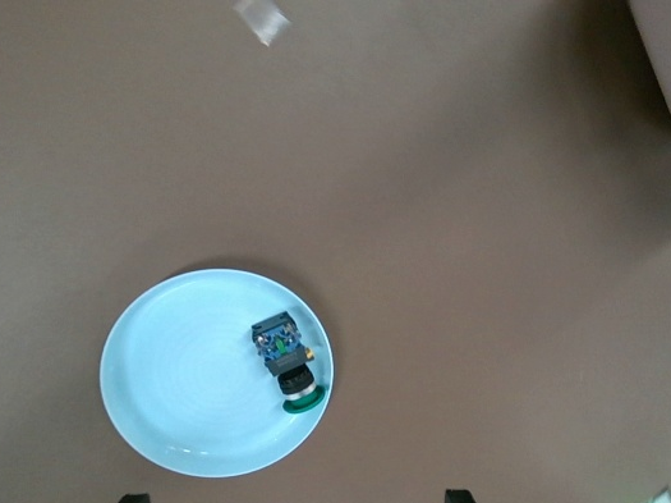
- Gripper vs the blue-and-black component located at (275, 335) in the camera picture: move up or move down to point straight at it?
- up
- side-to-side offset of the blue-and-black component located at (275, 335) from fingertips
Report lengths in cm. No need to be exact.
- 4 centimeters left
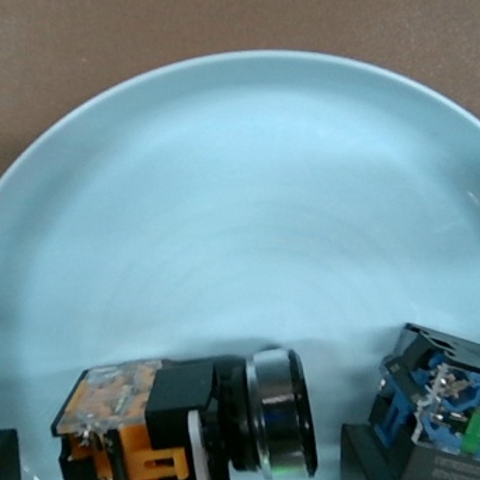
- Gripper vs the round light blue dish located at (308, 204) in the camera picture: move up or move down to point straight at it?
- up
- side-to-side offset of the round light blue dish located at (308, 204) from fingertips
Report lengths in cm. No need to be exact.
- 4 centimeters right
